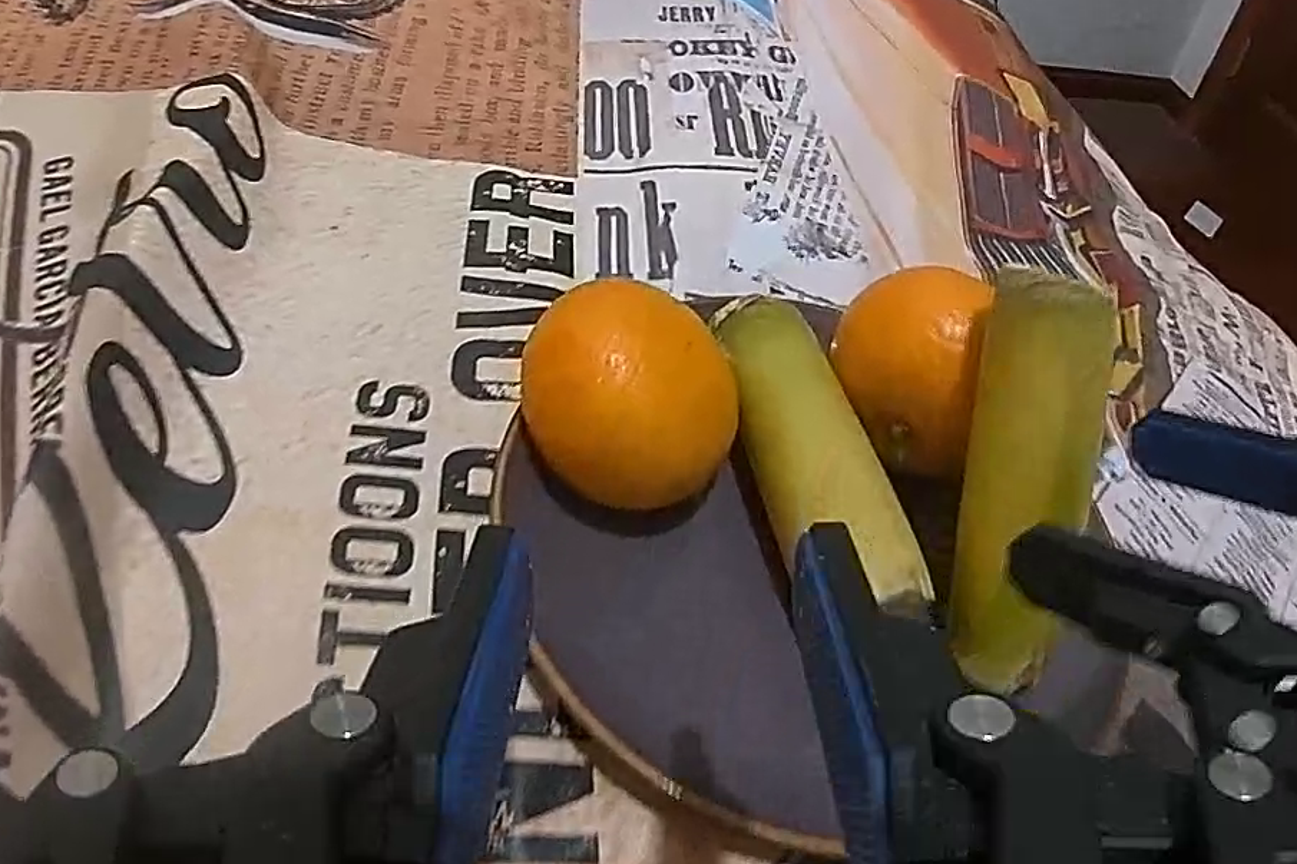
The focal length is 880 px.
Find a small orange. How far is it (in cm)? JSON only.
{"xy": [631, 394], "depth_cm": 21.9}
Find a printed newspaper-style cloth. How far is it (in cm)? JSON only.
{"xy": [288, 142], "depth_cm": 32.6}
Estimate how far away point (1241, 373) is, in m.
0.357
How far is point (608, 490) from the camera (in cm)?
22.7
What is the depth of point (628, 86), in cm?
41.1
